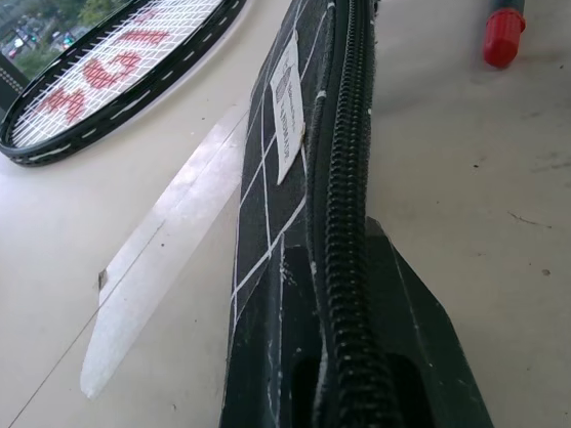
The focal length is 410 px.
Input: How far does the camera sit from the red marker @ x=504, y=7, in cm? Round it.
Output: Roughly 20 cm.
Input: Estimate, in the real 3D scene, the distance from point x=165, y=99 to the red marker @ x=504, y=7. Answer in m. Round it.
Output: I get 0.27 m.
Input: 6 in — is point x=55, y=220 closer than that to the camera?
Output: No.
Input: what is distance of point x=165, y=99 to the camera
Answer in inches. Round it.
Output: I'd say 14 in.
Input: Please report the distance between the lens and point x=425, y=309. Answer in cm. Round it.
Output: 6 cm.
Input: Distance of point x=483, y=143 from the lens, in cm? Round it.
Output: Maybe 17 cm.
